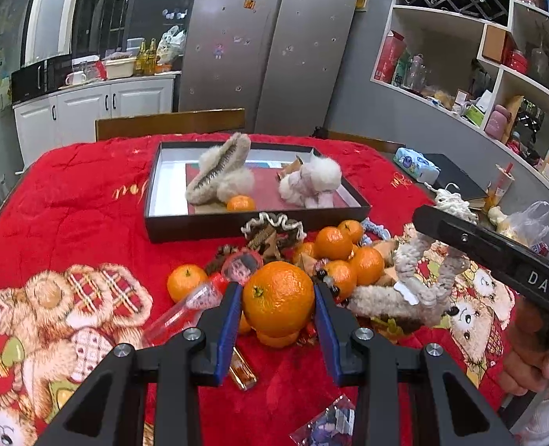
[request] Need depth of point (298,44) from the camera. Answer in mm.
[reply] 1040 mm.
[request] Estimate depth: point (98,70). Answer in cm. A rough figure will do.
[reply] Close to 108 cm.
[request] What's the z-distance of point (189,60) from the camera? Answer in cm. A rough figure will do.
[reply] Point (189,60) sits about 93 cm away.
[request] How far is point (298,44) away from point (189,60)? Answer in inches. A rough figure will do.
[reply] Roughly 23 in in a straight line.
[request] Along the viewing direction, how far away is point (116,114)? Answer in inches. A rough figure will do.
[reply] Somewhere near 49 in.
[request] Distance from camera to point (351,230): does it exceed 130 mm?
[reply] Yes.
